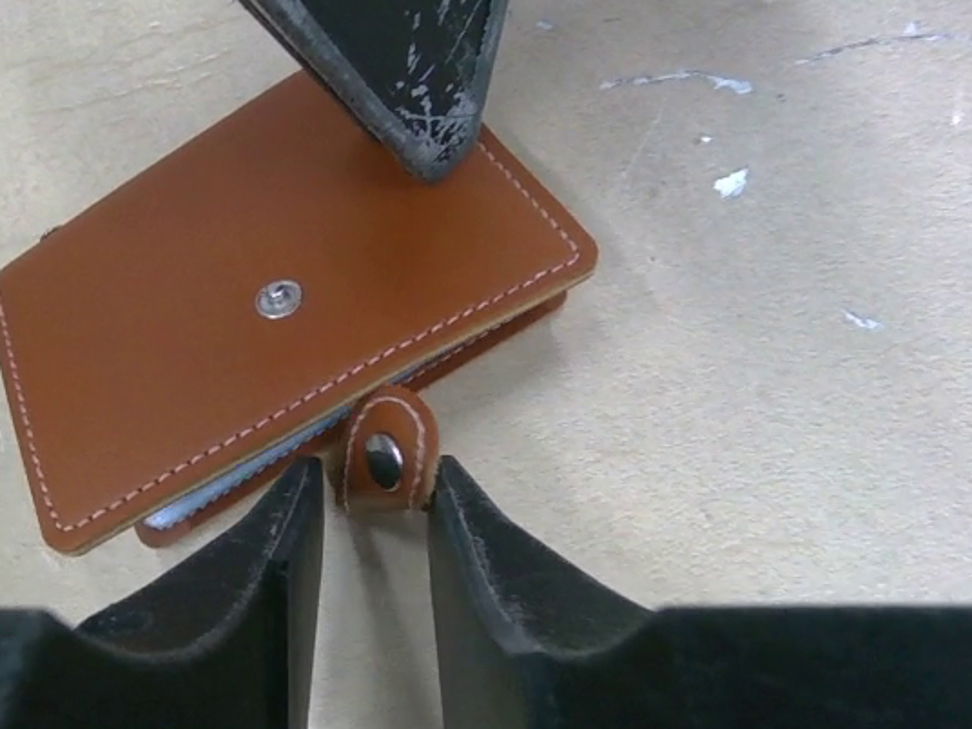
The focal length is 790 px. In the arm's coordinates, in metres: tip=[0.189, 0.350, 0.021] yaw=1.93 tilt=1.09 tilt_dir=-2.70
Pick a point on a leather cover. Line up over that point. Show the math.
Leather cover: pixel (160, 381)
Going straight down, the gripper lands at: (372, 470)
Gap right in the picture: about -0.038 m
Gap up in the picture: about 0.015 m
Picture right, in the arm's axes = (cos(yaw), sin(yaw)) = (cos(1.93), sin(1.93)) = (-0.352, 0.936)
Picture up, in the arm's axes = (-sin(yaw), cos(yaw)) = (-0.936, -0.352)
Move = gap right * picture right + gap up * picture up = -0.038 * (-0.352, 0.936) + 0.015 * (-0.936, -0.352) = (-0.001, -0.041) m
Goal = tip + move = (0.189, 0.350) + (-0.001, -0.041) = (0.188, 0.309) m
Distance to move = sqrt((-0.001)^2 + (-0.041)^2) = 0.041 m
Lined up already (within 0.02 m)? 0.041 >= 0.02, so no
